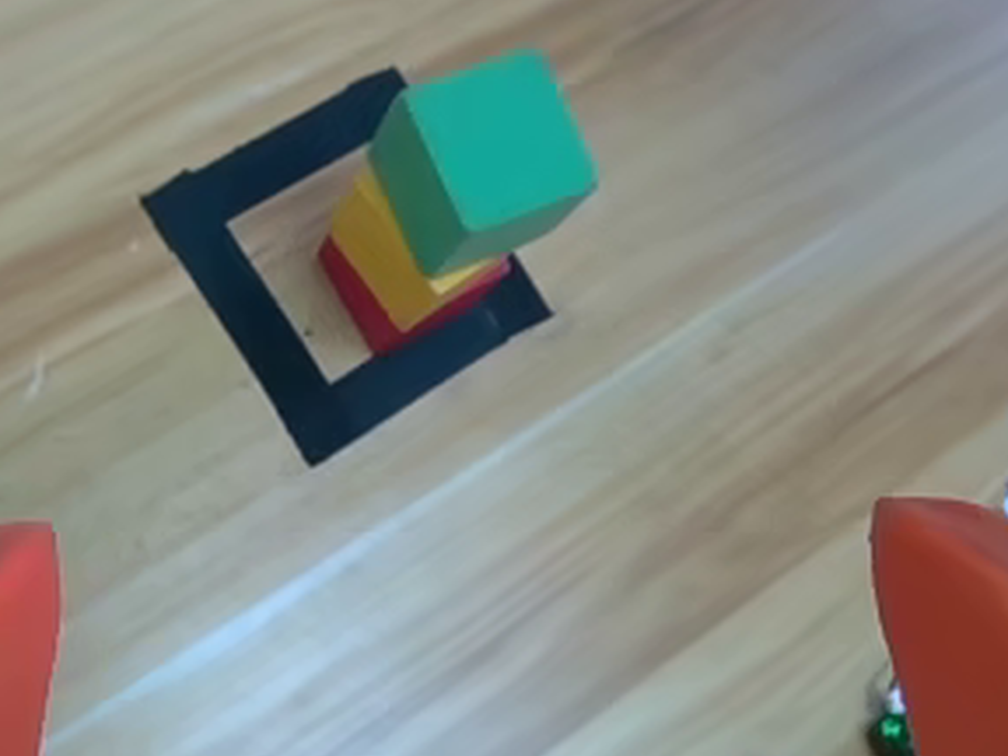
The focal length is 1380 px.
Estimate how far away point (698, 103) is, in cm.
50.2
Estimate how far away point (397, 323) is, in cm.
43.6
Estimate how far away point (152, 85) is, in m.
0.452
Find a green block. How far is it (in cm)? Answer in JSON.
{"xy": [477, 152], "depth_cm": 34.6}
